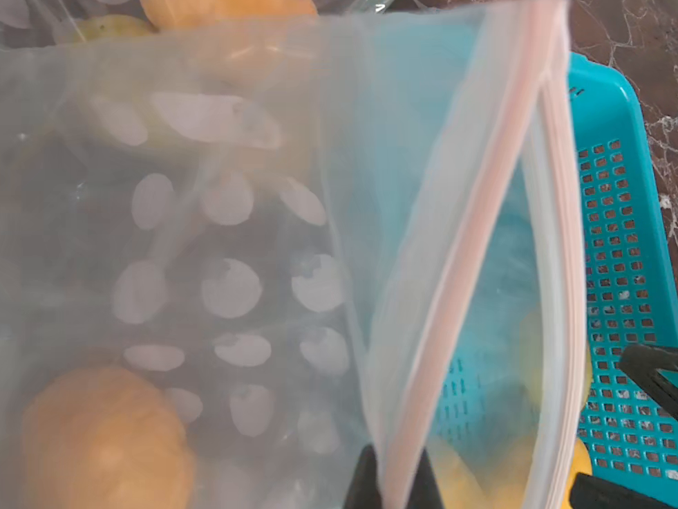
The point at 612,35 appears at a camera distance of 21.0in.
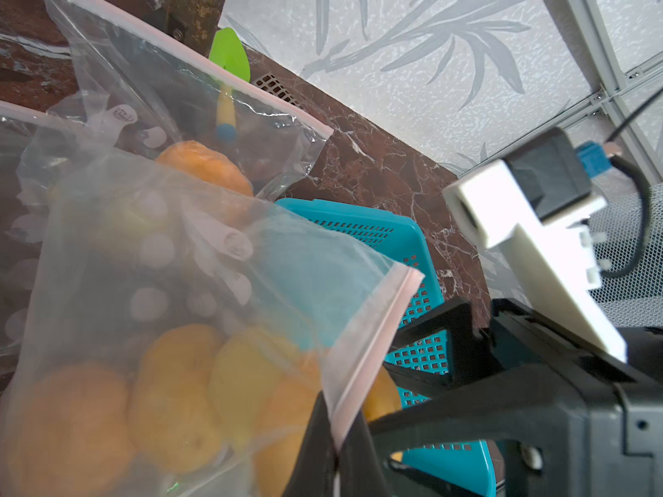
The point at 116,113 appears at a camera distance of 10.1in.
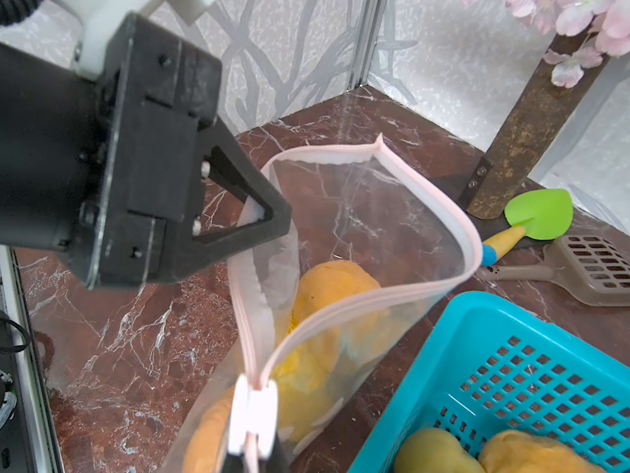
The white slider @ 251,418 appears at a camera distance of 3.4in.
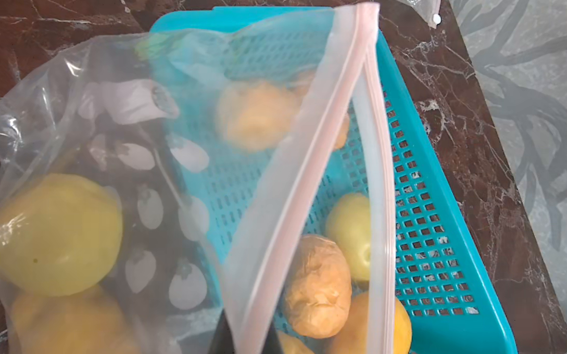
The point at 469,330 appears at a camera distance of 14.7in.
